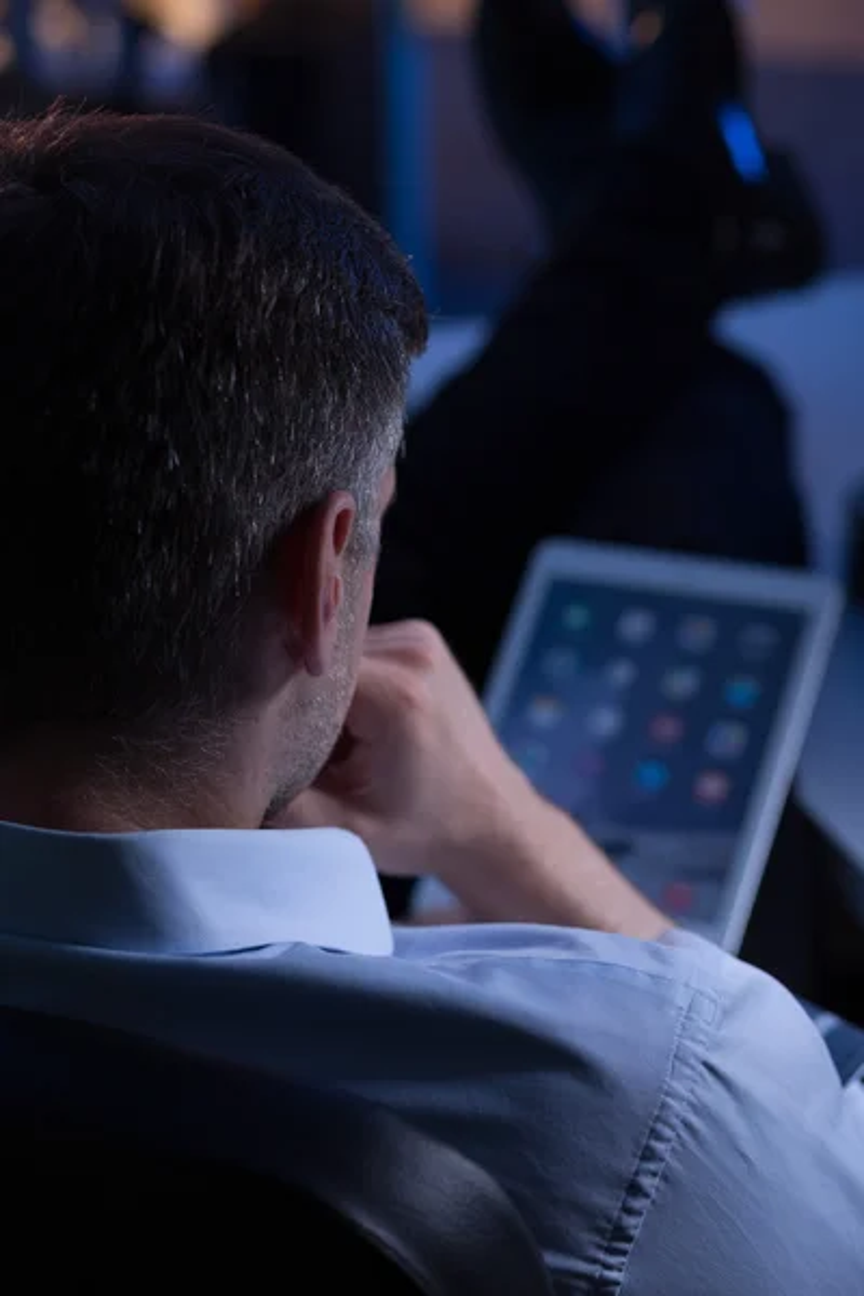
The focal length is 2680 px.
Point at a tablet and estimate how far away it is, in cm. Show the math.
Location: (666, 713)
Endpoints: (618, 549), (735, 951)
Span in the image = sqrt((735 - 618)^2 + (951 - 549)^2) = 419 px
Real span: about 21.0 cm
Distance from the camera = focal length * real span / span in the image = 2680 * 21.0 / 419 = 134.3 cm
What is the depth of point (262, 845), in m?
0.876
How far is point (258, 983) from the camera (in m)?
0.831
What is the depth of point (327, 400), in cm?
86.6
